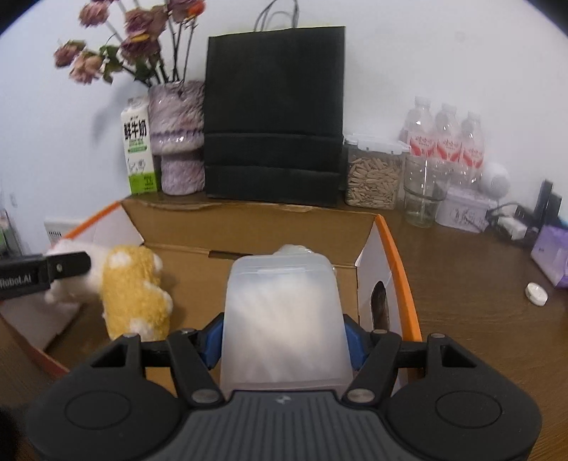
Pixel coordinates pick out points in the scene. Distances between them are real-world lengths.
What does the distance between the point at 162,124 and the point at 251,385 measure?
0.499 m

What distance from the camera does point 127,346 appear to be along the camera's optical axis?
0.075 metres

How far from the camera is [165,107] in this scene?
405 millimetres

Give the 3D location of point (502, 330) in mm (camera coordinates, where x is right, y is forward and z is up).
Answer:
(234, 204, -81)

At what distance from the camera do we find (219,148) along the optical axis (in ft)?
1.467

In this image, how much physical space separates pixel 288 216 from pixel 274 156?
0.210 meters

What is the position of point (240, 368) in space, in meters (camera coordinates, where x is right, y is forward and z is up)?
(-0.018, 0.101, -0.047)

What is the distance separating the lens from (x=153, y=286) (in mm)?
193

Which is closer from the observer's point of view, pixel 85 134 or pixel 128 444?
pixel 128 444

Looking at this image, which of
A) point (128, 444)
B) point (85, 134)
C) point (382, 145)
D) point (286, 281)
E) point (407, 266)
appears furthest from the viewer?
point (85, 134)

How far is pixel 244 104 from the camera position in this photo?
402 mm

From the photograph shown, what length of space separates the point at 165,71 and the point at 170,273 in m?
0.399

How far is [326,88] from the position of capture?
35.5 cm

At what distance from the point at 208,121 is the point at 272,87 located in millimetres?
133

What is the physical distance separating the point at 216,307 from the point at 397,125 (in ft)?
1.589

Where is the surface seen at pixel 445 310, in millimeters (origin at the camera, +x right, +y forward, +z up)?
(169, 238, -58)

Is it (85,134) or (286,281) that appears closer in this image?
(286,281)

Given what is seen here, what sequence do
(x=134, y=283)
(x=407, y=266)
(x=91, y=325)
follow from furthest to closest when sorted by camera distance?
(x=407, y=266)
(x=91, y=325)
(x=134, y=283)

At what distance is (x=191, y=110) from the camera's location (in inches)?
16.86

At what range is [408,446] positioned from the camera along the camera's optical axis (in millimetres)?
37

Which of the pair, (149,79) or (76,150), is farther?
(76,150)

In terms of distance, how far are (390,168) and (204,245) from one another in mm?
328

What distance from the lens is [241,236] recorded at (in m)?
0.300
